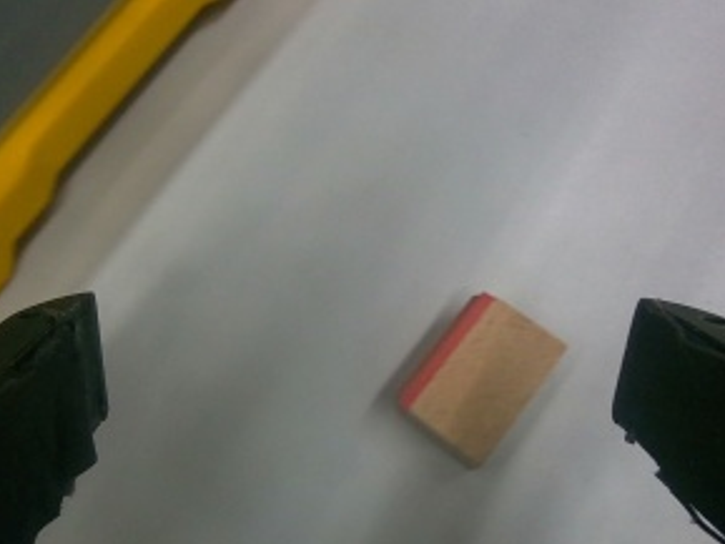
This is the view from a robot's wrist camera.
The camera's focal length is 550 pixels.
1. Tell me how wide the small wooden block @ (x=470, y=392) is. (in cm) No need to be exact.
2
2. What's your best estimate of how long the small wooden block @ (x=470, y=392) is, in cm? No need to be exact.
4
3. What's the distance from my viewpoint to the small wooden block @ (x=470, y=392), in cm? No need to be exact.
13
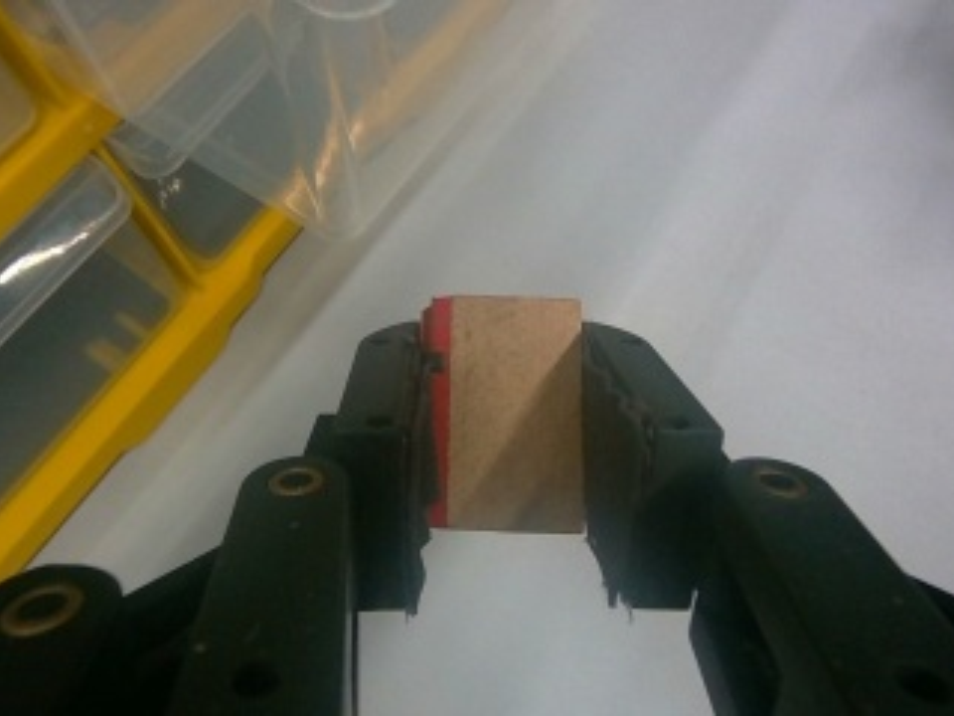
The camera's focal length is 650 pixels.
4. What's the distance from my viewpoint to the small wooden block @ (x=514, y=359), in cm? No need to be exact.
9
